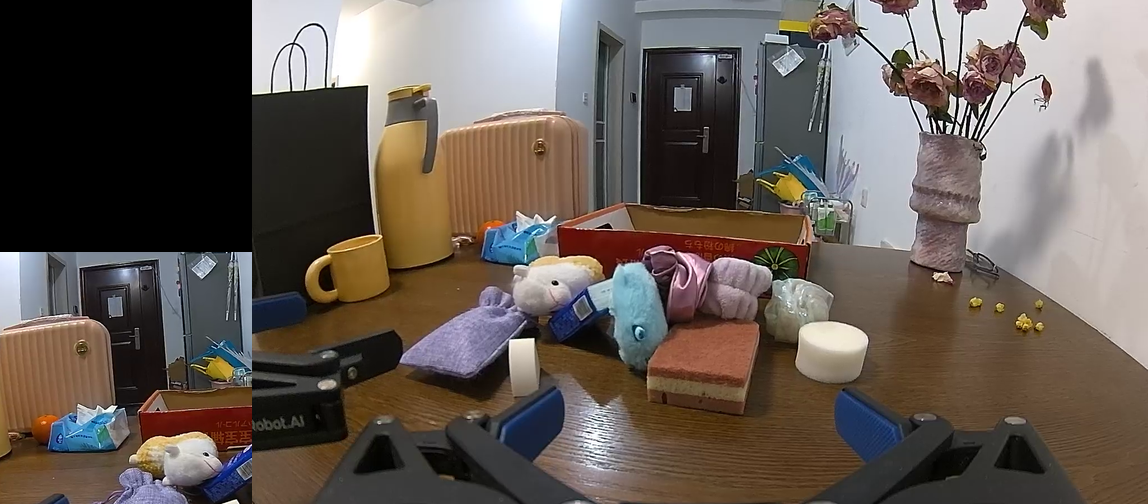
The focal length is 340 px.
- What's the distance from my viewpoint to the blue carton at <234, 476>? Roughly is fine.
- 0.32 metres.
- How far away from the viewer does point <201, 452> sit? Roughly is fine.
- 0.35 metres.
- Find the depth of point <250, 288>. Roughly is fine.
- 2.72 metres.
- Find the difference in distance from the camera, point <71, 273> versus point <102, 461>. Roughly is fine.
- 4.11 metres.
